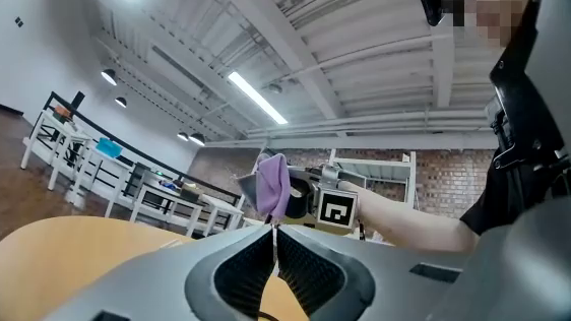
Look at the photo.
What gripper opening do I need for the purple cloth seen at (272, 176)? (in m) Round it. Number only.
0.06
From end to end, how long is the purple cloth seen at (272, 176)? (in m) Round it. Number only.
0.11
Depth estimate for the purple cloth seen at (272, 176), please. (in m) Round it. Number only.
0.27
